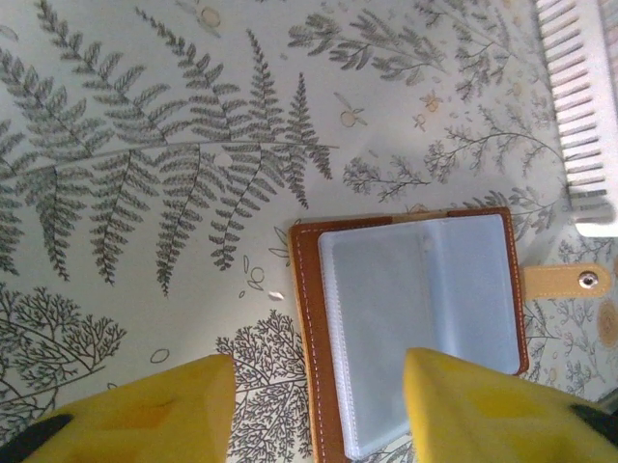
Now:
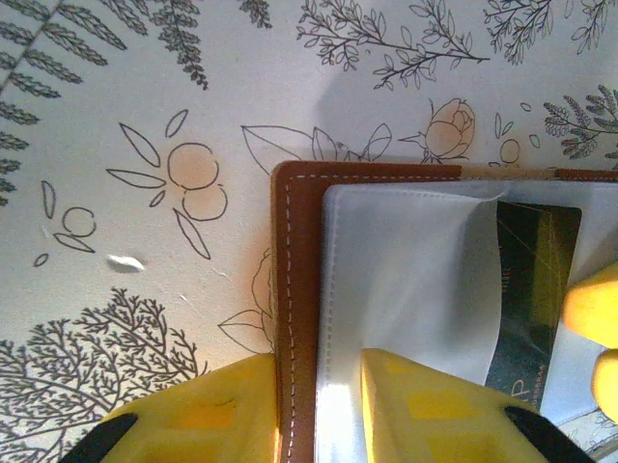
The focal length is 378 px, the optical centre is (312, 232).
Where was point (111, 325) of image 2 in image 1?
[269, 330]
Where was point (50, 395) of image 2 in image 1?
[242, 370]
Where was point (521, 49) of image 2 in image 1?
[445, 176]
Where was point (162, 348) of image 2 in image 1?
[292, 344]
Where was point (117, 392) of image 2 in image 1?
[271, 369]
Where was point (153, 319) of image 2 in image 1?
[287, 327]
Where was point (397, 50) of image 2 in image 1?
[387, 183]
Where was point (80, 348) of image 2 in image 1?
[256, 342]
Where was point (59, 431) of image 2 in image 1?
[245, 392]
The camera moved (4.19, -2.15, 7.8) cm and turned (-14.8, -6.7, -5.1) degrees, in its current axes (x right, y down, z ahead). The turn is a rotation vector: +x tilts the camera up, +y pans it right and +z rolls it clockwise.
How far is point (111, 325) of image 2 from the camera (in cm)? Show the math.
Match in image 1: (269, 330)
Lens distortion: small
Without the rotation = (269, 330) rotated by (14.8, 6.7, 5.1) degrees = (310, 228)
Disparity in x = 310 − 111 = 199 px
Pixels from centre = 310 − 312 = -2 px
Depth = (focal length × move right − pixels from centre × move ahead) / disparity = (378 × 4.19 − (-2) × 7.8) / 199 = (1583.82 − (-15.6)) / 199 = 1599.42 / 199 = 8.0 cm
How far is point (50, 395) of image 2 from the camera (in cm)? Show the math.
Match in image 1: (242, 370)
Lens distortion: small
Without the rotation = (242, 370) rotated by (14.8, 6.7, 5.1) degrees = (283, 261)
Disparity in x = 283 − 50 = 233 px
Pixels from centre = 283 − 312 = -29 px
Depth = (focal length × move right − pixels from centre × move ahead) / disparity = (378 × 4.19 − (-29) × 7.8) / 233 = (1583.82 − (-226.2)) / 233 = 1810.02 / 233 = 7.8 cm
